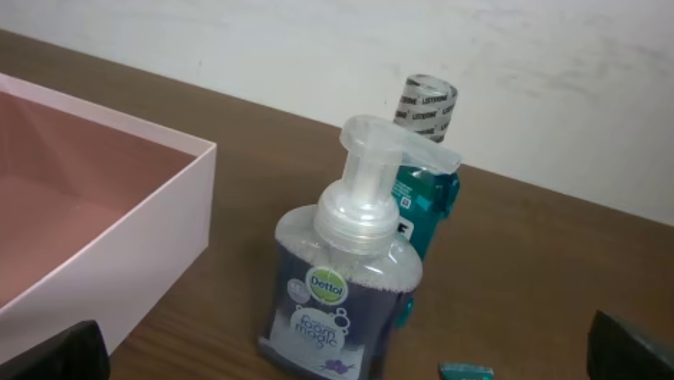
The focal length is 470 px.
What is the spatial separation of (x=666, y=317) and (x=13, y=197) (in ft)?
1.888

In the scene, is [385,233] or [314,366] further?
[314,366]

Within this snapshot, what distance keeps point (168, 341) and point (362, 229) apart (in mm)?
150

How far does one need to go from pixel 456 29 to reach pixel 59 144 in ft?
1.449

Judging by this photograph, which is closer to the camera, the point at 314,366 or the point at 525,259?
the point at 314,366

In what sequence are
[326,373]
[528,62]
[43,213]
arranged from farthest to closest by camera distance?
[528,62]
[43,213]
[326,373]

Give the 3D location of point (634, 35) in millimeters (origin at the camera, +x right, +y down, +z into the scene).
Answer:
(335, -174, 522)

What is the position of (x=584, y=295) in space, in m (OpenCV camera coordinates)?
(0.226, 0.096, 0.430)

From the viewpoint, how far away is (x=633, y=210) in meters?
0.613

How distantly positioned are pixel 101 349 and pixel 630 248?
0.580m

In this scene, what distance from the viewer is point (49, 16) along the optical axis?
2.195 feet

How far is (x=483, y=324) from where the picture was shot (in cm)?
36.7

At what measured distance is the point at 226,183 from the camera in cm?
46.0

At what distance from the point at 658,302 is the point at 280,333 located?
379mm

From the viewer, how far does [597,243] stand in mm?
521

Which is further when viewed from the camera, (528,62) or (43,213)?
(528,62)

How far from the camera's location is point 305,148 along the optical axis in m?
0.563

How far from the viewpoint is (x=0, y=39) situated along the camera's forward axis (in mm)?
661

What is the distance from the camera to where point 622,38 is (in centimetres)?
52.5

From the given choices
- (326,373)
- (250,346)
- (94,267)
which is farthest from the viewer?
(250,346)

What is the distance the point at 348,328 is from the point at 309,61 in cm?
43.8

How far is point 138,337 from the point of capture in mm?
288

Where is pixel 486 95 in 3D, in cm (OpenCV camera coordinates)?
(18.8, -11.9, 58.6)
